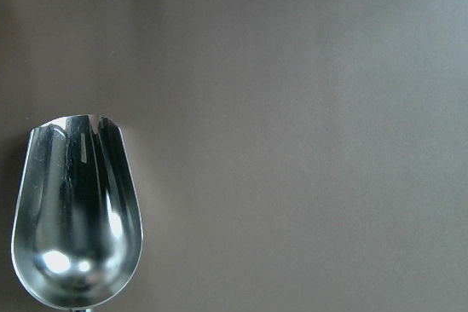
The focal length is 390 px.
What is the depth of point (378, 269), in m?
0.35
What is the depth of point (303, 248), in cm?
34.5
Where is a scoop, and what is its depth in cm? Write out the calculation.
Position in the image: (76, 211)
Edges: (13, 230), (141, 247)
Apparent size = √((141 - 13)² + (247 - 230)²) = 129 px
Actual size ≈ 9.9 cm
Distance from the camera = focal length · actual size / apparent size = 390 · 9.9 / 129 = 29.9 cm
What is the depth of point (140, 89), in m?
0.33
